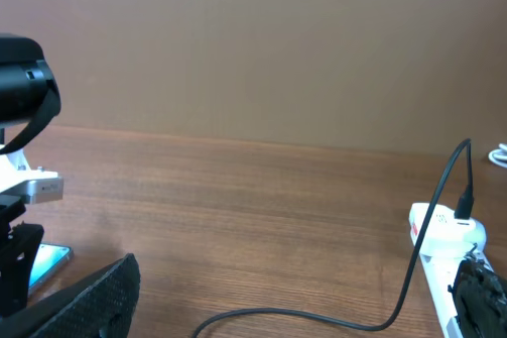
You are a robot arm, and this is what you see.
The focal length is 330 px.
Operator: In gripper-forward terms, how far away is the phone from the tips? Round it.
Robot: Approximately 19 cm.
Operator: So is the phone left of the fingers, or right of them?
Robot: Left.
